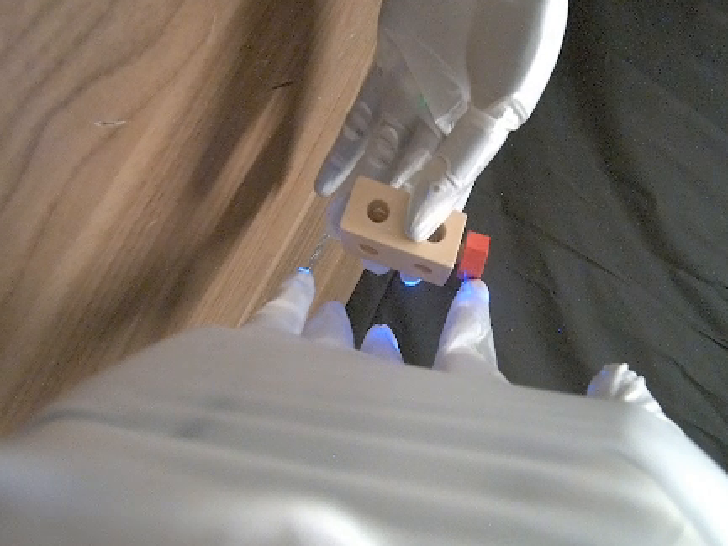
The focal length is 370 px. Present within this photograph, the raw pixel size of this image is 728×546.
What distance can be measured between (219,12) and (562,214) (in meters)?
0.673

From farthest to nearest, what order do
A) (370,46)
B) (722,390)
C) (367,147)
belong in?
(722,390) → (370,46) → (367,147)

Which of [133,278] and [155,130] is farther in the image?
[133,278]

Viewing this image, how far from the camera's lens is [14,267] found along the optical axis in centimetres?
16.8

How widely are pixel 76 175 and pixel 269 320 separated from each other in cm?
10.9

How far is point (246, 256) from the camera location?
1.035 ft

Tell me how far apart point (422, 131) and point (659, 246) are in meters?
0.693

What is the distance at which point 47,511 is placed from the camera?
2.18 inches

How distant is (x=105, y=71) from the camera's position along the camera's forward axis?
6.49 inches

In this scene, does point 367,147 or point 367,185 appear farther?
point 367,147

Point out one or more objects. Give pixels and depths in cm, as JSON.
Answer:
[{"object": "small pale wooden block", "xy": [390, 225], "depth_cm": 19.3}]

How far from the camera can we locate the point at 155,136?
0.644 feet

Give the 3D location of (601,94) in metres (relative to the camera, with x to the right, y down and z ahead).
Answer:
(0.493, -0.343, 0.724)

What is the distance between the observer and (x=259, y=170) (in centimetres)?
28.1

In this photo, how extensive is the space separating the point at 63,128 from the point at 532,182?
0.716m

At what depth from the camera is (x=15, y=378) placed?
18.9 centimetres

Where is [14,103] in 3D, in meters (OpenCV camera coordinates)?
(-0.111, -0.050, 0.145)

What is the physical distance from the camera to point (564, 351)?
2.107 ft
